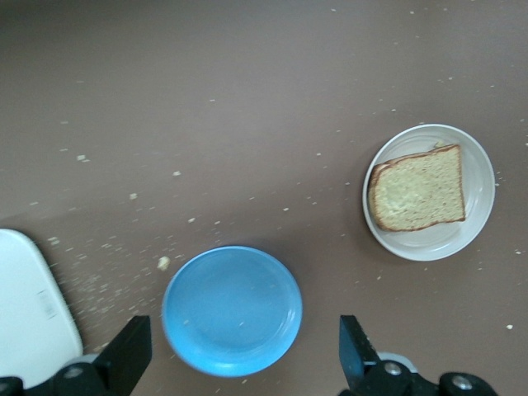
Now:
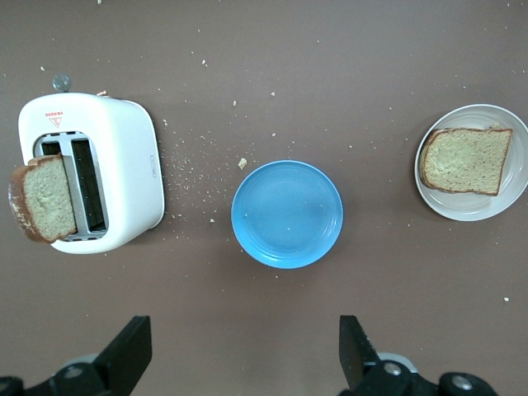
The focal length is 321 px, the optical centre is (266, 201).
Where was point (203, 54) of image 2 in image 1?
[77, 149]
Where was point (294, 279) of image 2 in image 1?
[267, 377]
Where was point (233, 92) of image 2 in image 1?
[129, 184]
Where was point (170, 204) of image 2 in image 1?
[88, 335]
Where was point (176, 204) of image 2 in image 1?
[95, 333]
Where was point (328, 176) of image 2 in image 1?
[271, 249]
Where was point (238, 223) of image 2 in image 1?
[178, 334]
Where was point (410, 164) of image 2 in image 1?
[359, 210]
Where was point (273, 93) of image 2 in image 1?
[177, 172]
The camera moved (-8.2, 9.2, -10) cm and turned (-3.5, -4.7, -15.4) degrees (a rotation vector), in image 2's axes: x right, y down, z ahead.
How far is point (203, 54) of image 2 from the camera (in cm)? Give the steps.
Match in image 1: (77, 149)
Lens distortion: small
Without the rotation = (77, 149) rotated by (3.5, 4.7, 15.4) degrees = (130, 88)
Shift in x = 130 - 203 = -73 px
Pixels from centre = 130 - 266 = -136 px
Depth = (focal length · move right - pixels from centre · move ahead) / shift = (321 · (-8.2) - (-136) · (-10)) / (-73) = (-2632.2 - 1360) / (-73) = -3992.2 / (-73) = 54.7 cm
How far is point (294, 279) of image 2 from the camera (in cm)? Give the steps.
Match in image 1: (267, 377)
Lens distortion: small
Without the rotation = (267, 377) rotated by (3.5, 4.7, 15.4) degrees = (250, 350)
Shift in y = 350 - 279 = 71 px
Pixels from centre = 350 - 201 = 149 px
Depth = (focal length · move down - pixels from centre · move ahead) / shift = (321 · 9.2 - 149 · (-10)) / 71 = (2953.2 - (-1490)) / 71 = 4443.2 / 71 = 62.6 cm
